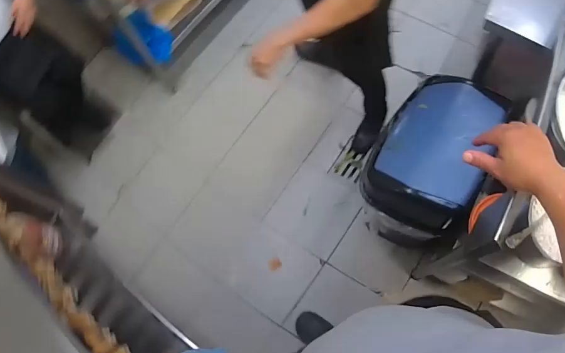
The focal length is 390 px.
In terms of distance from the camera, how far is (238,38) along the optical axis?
185.8 centimetres

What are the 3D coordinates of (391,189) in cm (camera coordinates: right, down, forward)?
(26.8, 3.7, 93.8)

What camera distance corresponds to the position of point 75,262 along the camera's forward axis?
4.449ft

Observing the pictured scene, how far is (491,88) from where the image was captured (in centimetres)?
94.0

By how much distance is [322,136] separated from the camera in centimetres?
166.2

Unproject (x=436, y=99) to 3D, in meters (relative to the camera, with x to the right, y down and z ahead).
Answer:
(0.416, -0.200, 0.969)

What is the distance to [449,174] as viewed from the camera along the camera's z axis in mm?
838

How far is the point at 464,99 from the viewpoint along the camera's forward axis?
914mm

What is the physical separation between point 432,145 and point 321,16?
0.41 meters

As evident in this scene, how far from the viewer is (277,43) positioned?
0.84 metres

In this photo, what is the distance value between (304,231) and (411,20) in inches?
46.39

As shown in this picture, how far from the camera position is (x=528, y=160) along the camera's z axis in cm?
43.1

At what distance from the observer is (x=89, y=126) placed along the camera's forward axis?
5.980 ft

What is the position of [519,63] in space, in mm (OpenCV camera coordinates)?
(595, -261, 806)
